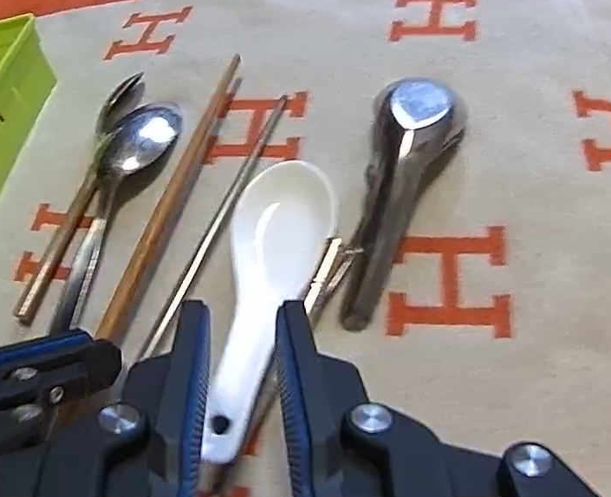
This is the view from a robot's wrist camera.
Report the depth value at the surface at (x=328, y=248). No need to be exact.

Roughly 20 centimeters.

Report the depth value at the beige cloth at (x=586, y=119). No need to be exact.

Roughly 21 centimeters.

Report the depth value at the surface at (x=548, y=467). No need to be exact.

Roughly 7 centimeters.

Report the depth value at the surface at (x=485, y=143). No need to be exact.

Roughly 22 centimeters.

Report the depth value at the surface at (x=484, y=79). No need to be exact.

Roughly 23 centimeters.

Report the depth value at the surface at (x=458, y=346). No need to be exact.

Roughly 18 centimeters.

